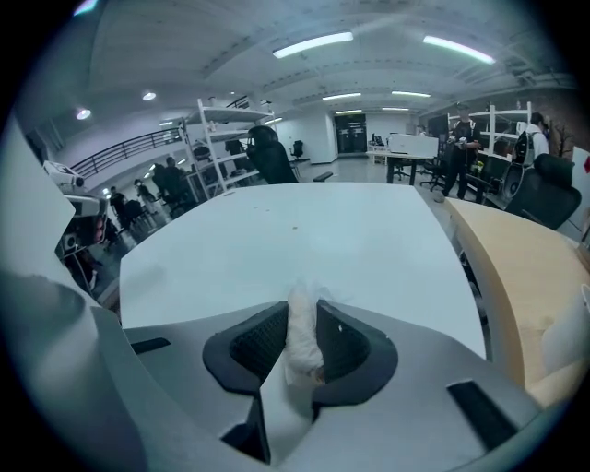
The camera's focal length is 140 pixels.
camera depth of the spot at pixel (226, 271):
18 centimetres
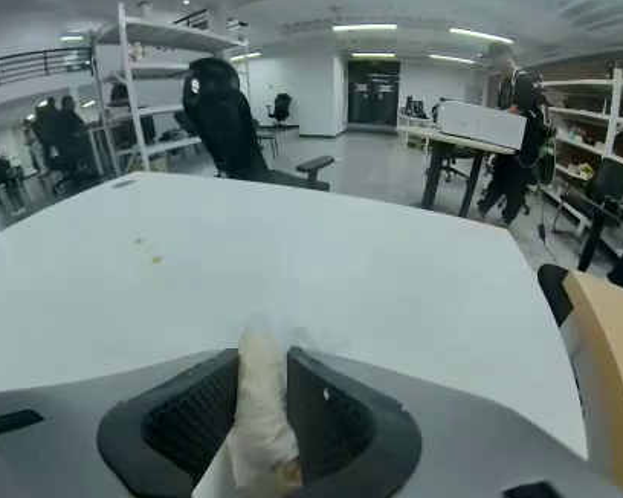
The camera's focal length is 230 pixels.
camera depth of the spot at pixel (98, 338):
11 centimetres
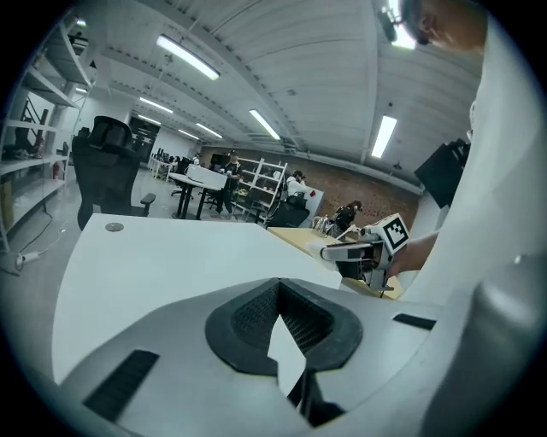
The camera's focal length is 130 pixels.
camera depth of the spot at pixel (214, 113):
335 centimetres
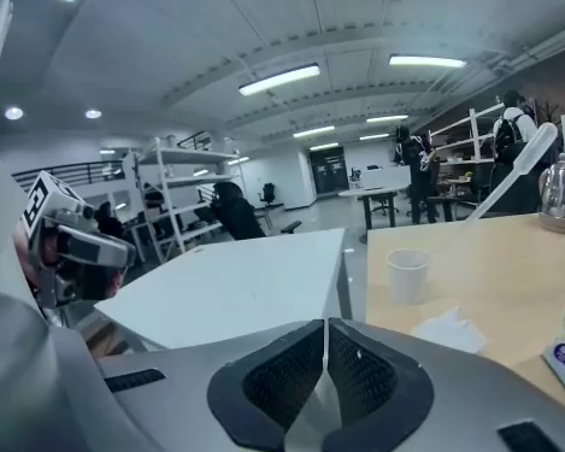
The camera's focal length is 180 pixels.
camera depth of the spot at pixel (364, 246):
236 centimetres
